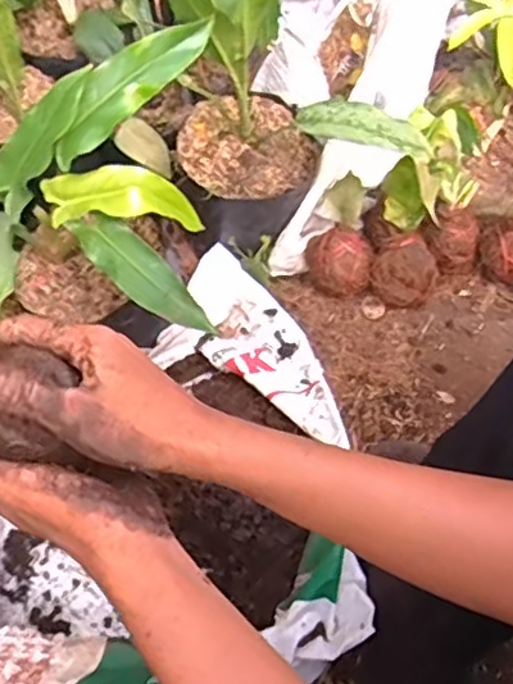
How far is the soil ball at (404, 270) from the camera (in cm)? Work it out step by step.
Edge pixels: (404, 234), (404, 308)
Real size ~ 8.2 cm
Size in pixels = 308 - 234 = 74 px
Focal length ~ 730 px
Distance = focal length * real size / size in pixels = 730 * 8.2 / 74 = 80.9 cm
